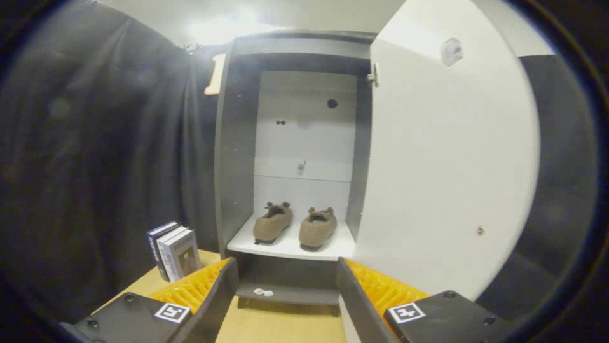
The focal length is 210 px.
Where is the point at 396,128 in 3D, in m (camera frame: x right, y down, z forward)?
(0.156, -0.084, 0.325)

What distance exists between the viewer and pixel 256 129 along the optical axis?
722 mm

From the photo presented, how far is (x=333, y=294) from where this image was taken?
1.810ft

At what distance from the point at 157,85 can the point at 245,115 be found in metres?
0.683

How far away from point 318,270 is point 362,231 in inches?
14.21

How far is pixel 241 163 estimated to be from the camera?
1.970 ft

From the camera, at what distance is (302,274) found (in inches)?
25.97

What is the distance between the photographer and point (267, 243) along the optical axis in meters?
0.517

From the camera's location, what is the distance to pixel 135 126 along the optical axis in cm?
70.3

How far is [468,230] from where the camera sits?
14.0 cm

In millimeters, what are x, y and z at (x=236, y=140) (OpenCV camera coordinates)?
(-183, -96, 540)

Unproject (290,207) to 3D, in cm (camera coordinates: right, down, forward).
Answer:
(-5.3, 15.2, 76.3)

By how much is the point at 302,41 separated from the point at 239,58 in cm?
17.6

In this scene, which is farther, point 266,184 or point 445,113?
point 266,184

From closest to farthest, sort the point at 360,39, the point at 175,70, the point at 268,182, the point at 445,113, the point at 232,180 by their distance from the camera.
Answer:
the point at 445,113 < the point at 360,39 < the point at 232,180 < the point at 268,182 < the point at 175,70

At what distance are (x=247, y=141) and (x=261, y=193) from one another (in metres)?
0.243

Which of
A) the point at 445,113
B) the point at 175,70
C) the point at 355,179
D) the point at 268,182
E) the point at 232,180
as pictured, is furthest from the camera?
the point at 175,70

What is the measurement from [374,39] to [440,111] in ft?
1.172

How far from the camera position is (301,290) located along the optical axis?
0.569 meters

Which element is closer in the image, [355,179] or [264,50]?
[264,50]

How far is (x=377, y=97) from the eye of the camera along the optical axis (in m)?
0.409

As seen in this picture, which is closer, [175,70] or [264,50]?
[264,50]

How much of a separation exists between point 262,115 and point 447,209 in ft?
2.238
